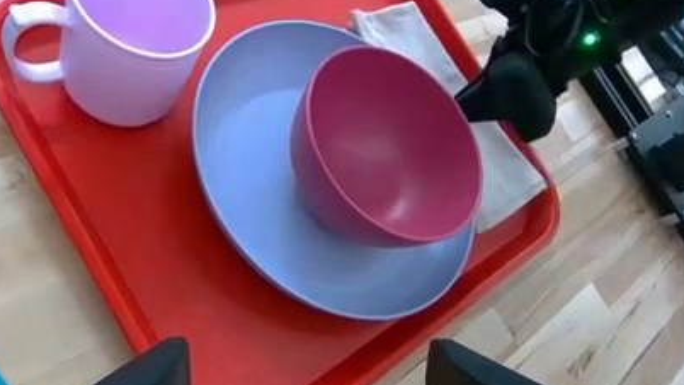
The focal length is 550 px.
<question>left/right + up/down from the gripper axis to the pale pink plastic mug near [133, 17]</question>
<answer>Left: 10.2 centimeters, then up: 9.0 centimeters.</answer>
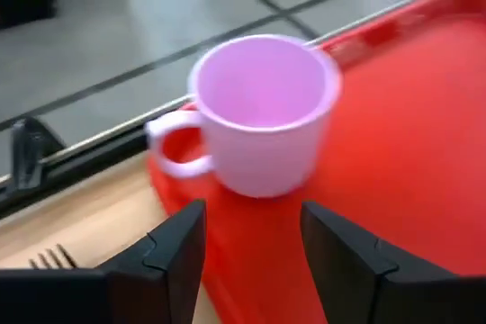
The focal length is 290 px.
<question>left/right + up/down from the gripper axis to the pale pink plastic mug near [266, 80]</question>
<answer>Right: 1.6 centimeters, then up: 4.0 centimeters.</answer>
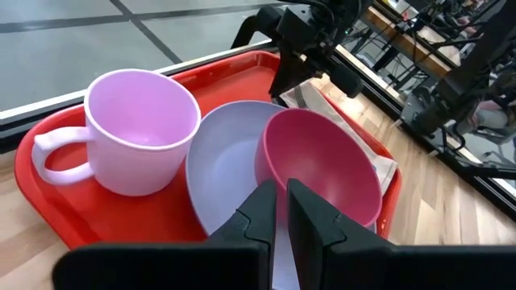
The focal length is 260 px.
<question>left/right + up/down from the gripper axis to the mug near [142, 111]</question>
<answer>Left: 12.6 centimeters, then up: 0.1 centimeters.</answer>
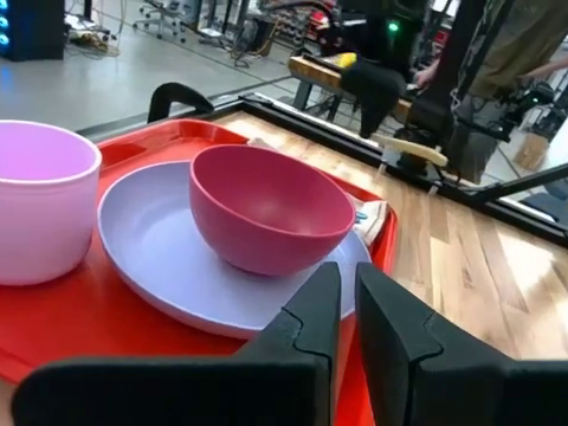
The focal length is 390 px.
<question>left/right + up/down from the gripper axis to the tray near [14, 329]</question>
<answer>Left: 20.2 centimeters, then down: 9.4 centimeters.</answer>
